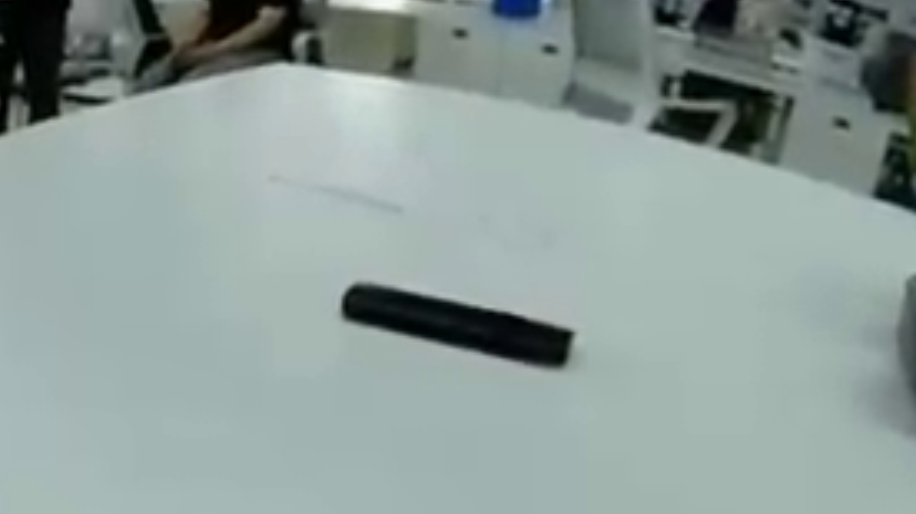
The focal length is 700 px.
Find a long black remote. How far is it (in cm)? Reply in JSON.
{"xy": [486, 329], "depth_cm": 44.3}
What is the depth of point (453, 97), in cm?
112.5
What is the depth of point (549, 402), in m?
0.400
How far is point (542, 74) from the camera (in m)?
2.664
